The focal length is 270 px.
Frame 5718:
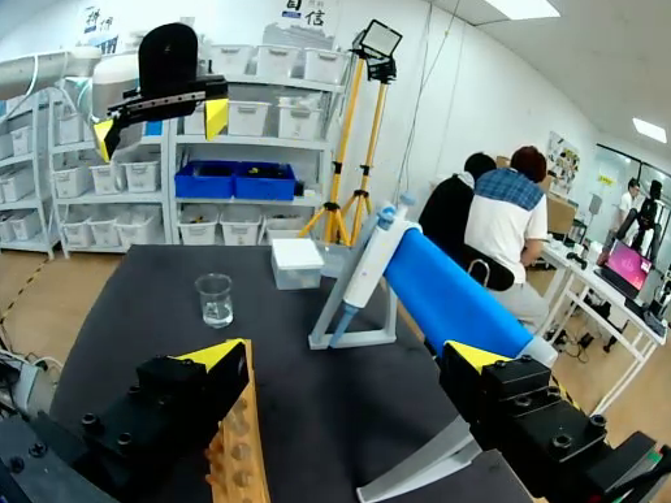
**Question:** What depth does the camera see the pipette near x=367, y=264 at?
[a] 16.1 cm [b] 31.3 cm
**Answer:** b

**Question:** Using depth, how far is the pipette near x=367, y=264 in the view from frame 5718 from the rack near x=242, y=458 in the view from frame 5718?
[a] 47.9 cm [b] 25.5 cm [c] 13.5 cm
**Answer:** b

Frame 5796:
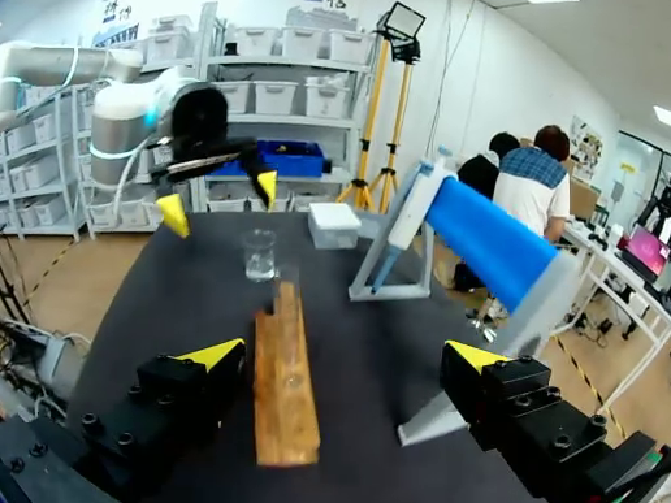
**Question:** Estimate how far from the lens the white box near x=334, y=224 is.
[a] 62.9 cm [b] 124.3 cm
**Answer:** a

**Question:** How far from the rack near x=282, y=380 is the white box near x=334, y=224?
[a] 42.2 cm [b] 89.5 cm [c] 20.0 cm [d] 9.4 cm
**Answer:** a

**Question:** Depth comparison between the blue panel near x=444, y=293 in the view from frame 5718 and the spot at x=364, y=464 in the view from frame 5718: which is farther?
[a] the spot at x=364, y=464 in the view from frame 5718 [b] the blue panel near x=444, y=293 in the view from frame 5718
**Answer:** a

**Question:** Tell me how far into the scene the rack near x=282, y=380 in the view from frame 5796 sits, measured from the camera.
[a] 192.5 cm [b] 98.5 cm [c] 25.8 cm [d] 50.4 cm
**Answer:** c

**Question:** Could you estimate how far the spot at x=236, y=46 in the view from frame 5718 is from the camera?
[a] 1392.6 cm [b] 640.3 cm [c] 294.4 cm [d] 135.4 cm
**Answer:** d

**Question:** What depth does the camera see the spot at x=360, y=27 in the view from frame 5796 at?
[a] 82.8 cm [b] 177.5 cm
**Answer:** b

